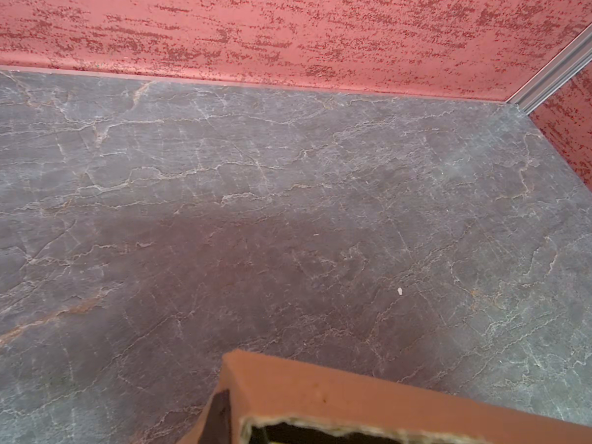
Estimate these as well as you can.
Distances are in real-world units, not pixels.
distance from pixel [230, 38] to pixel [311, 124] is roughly 143 millimetres
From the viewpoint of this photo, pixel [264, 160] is 377 millimetres away.
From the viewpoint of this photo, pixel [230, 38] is 402 millimetres away.
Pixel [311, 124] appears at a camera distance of 445 millimetres.
